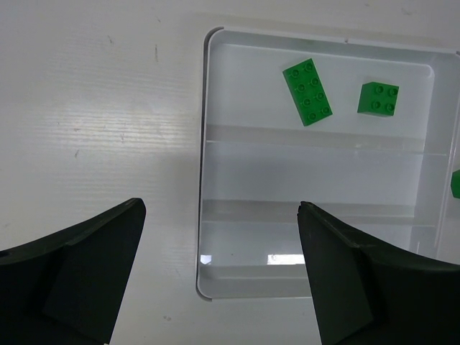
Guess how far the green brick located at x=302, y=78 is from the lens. Approximately 294 mm
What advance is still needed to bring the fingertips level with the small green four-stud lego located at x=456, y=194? Approximately 121 mm
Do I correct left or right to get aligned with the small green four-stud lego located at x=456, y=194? Right
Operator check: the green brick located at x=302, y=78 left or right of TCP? Right
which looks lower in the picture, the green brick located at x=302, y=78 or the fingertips The fingertips
